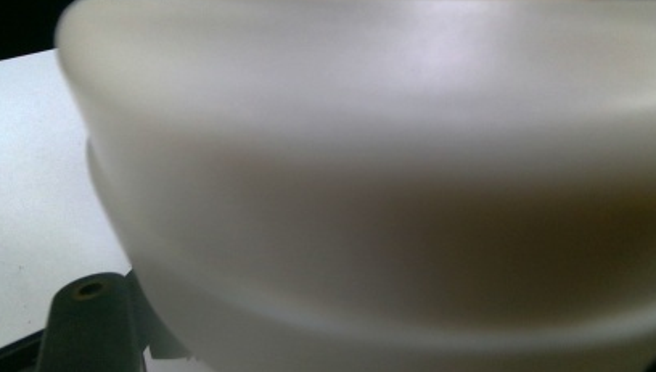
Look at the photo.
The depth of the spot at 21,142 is 219 millimetres.
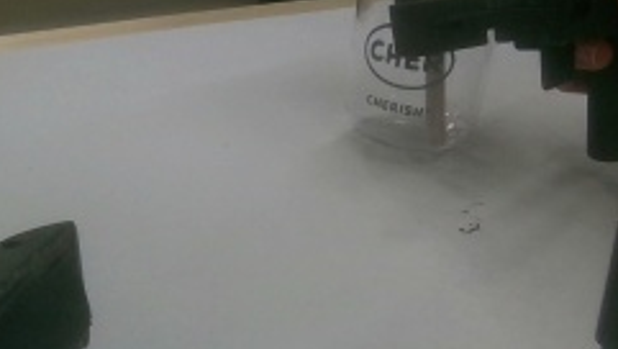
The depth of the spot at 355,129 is 332 millimetres.
